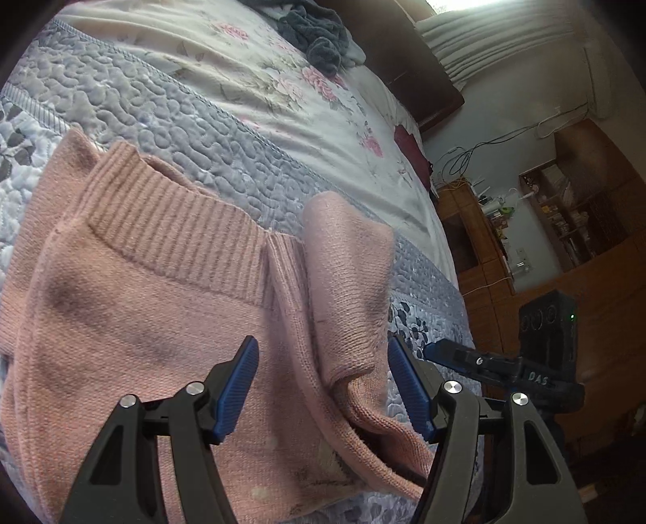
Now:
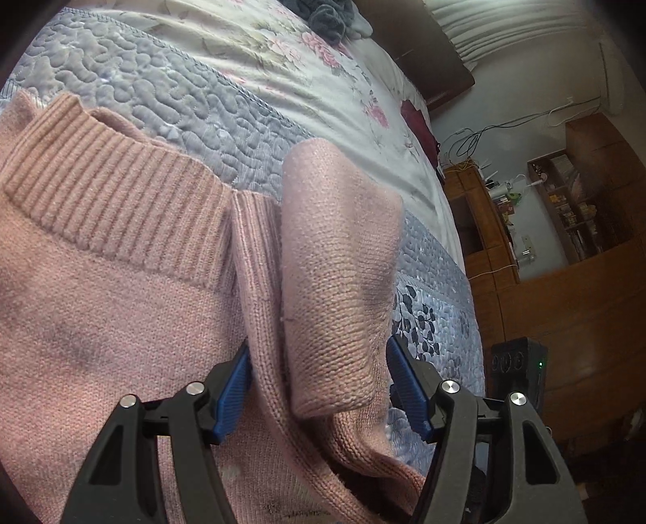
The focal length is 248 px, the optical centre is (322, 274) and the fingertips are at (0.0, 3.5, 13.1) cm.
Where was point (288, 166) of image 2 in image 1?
[309, 215]
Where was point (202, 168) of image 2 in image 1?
[243, 215]
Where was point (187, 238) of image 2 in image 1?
[239, 268]
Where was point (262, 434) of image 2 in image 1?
[295, 409]
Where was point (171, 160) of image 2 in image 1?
[220, 208]
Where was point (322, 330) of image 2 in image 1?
[342, 326]
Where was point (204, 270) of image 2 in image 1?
[252, 291]
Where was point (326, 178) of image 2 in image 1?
[337, 226]
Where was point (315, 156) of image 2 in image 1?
[328, 208]
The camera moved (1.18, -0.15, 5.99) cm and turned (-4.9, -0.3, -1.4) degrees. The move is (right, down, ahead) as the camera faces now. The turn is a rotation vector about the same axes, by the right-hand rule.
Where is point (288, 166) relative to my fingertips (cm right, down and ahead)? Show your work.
In image 1: (309, 215)
Lens distortion: too large to triangulate
Depth ≈ 14.6 cm
Right of the camera ≈ -2.2 cm
Down from the camera ≈ -6.8 cm
From the fingertips = (right, down, depth) − fingertips = (-2.2, -6.8, 14.6) − (0.0, 3.5, 13.1) = (-2.2, -10.3, 1.5) cm
Is that point where the fingertips would close? no
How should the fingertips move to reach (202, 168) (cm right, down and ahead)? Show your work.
In image 1: (243, 215)
Lens distortion: too large to triangulate
Depth ≈ 13.2 cm
Right of the camera ≈ -7.6 cm
Down from the camera ≈ -6.6 cm
From the fingertips = (right, down, depth) − fingertips = (-7.6, -6.6, 13.2) − (0.0, 3.5, 13.1) = (-7.6, -10.1, 0.1) cm
Is that point where the fingertips would close? no
